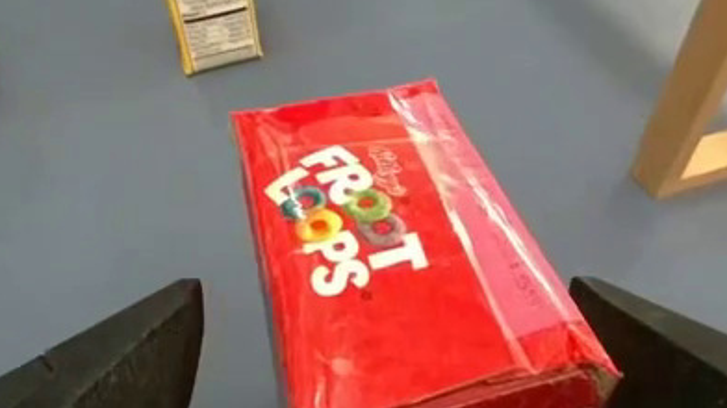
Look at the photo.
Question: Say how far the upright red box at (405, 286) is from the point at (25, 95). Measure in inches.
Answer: 11.3 in.

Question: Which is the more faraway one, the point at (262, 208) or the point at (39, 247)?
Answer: The point at (39, 247).

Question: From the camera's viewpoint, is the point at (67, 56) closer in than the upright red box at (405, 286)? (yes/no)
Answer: No.

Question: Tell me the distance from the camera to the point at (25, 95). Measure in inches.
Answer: 11.7 in.

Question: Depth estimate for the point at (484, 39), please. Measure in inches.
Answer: 13.0 in.

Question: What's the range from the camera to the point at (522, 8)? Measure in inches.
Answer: 13.8 in.

